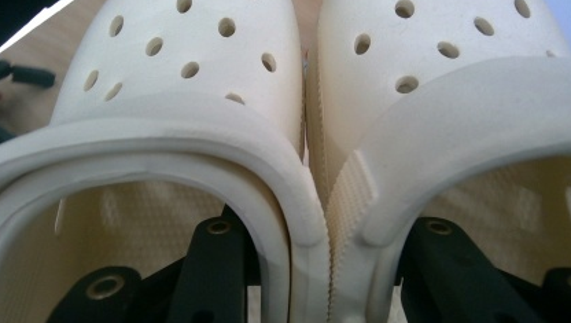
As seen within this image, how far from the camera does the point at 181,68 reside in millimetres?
87

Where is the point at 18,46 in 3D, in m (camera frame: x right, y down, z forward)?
(-0.374, -0.161, 0.411)

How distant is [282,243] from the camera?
0.073 m

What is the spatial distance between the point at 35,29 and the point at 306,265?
546 millimetres

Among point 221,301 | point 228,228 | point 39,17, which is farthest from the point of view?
point 39,17

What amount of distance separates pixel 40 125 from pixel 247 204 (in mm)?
432

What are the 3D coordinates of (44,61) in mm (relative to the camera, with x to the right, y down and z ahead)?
(-331, -138, 403)

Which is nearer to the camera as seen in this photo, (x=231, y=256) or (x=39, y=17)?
(x=231, y=256)

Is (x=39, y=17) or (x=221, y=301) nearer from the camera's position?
(x=221, y=301)

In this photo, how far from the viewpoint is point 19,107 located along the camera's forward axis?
0.380m

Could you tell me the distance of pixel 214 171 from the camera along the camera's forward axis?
0.066m

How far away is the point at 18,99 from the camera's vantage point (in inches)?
15.12

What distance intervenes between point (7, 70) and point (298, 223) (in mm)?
482

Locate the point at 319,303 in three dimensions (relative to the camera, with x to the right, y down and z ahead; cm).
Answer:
(0.8, 3.6, 7.5)

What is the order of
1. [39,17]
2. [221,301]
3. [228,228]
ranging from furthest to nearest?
[39,17] > [228,228] > [221,301]

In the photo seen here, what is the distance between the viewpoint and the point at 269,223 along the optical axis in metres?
0.071

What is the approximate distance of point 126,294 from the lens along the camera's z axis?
55 mm

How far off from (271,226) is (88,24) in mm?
498

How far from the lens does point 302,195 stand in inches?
2.64

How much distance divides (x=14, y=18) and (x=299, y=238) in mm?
568

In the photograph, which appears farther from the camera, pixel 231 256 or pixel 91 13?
pixel 91 13

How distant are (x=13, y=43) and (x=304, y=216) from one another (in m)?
0.547

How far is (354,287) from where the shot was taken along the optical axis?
7.3 cm
